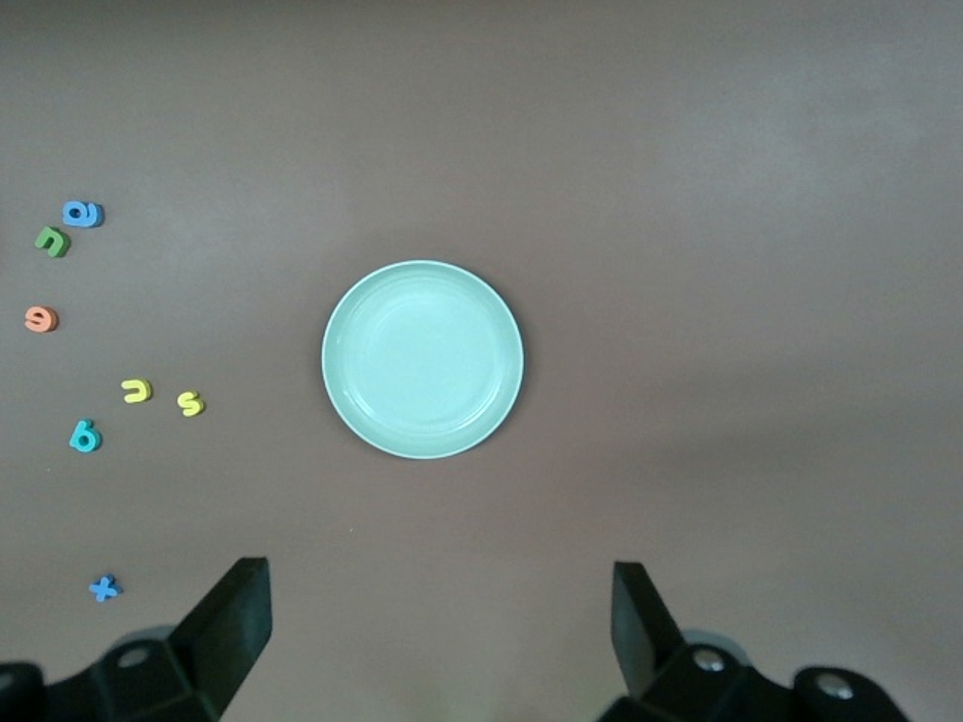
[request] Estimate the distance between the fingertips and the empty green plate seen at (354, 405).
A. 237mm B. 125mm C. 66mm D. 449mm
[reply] D
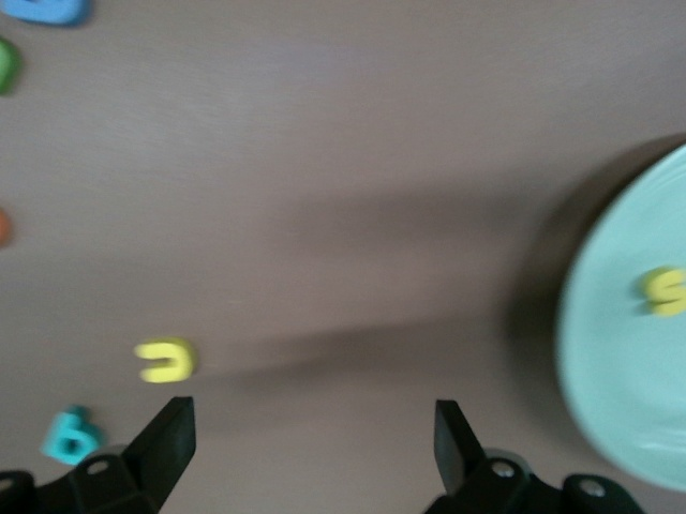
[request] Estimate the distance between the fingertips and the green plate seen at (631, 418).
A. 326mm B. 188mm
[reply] B
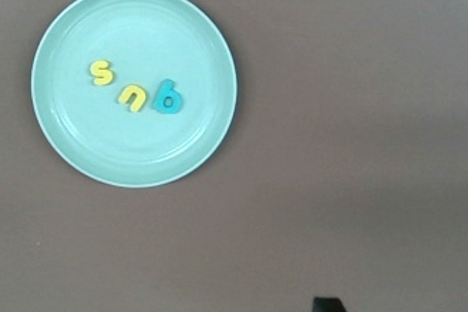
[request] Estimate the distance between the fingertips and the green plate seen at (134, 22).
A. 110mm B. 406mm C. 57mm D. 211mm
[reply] B
